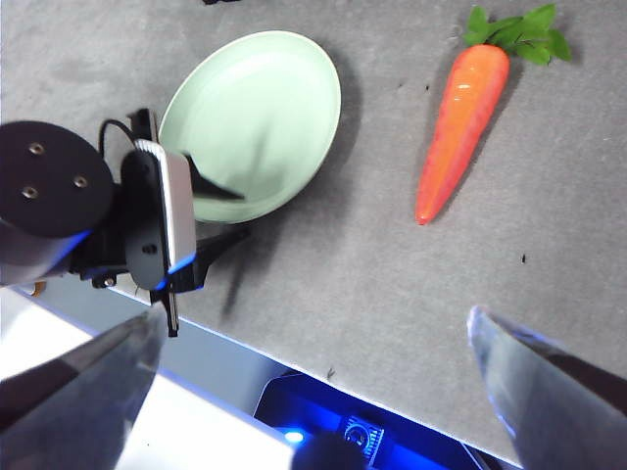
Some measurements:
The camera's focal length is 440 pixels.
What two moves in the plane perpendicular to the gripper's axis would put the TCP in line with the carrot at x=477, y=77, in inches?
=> 4.5 to the right and 2.4 up
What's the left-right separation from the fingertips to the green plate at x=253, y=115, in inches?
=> 2.7 to the left
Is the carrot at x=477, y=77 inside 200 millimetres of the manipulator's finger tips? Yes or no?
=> No
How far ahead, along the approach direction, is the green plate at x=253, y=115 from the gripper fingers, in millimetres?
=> 344
